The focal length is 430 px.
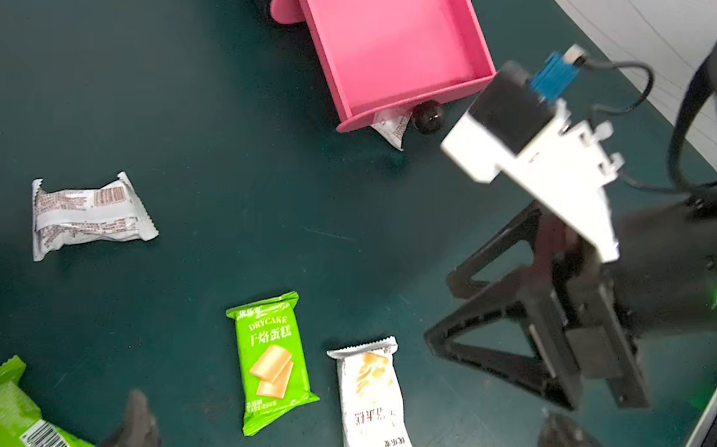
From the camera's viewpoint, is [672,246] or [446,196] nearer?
[672,246]

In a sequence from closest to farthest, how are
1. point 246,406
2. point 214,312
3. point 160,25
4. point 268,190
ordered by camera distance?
point 246,406 < point 214,312 < point 268,190 < point 160,25

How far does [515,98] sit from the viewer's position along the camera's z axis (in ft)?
0.557

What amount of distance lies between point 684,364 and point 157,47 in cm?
56.4

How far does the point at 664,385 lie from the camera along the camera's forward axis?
39.9cm

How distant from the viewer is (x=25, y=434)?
9.29 inches

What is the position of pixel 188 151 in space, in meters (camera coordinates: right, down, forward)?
(-0.142, -0.057, 0.352)

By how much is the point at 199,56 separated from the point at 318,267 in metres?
0.217

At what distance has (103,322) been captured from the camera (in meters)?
0.291

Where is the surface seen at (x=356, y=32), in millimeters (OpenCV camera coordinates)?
(-2, -163, 377)

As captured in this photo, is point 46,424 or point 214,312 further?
point 214,312

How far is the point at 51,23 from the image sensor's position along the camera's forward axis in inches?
14.08

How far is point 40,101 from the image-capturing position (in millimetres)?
331

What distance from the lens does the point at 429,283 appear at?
1.216 feet

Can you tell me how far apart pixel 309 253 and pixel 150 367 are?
134mm

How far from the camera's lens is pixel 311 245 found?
1.158ft

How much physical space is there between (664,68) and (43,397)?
726 millimetres

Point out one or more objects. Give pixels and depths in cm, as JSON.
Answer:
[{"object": "silver pkt", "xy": [86, 217], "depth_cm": 29.0}]
